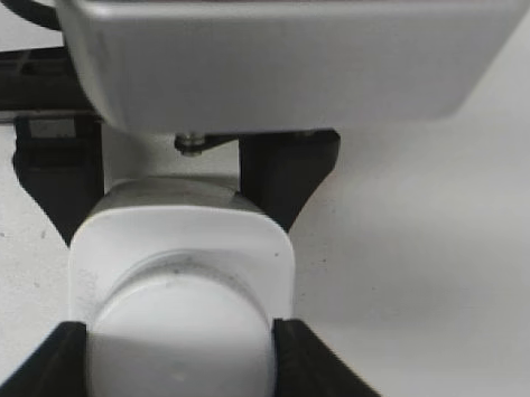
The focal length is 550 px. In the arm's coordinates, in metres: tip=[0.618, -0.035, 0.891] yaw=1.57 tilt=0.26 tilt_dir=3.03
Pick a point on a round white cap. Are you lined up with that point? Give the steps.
Round white cap: pixel (180, 367)
Spot straight below the gripper: (181, 362)
Offset right in the picture ≈ -0.001 m
Offset up in the picture ≈ 0.005 m
Picture right, in the arm's axes = (cos(yaw), sin(yaw)) = (cos(1.57), sin(1.57)) = (0.001, 1.000)
Picture up, in the arm's axes = (-sin(yaw), cos(yaw)) = (-1.000, 0.001)
Move = offset right × picture right + offset up × picture up = -0.001 × (0.001, 1.000) + 0.005 × (-1.000, 0.001) = (-0.005, -0.001) m
Target = tip + move = (0.618, -0.035) + (-0.005, -0.001) = (0.613, -0.036) m
Length of the move = √((-0.005)² + (-0.001)²) = 0.005 m
Lined up (within 0.02 m)? 0.005 < 0.02, so yes
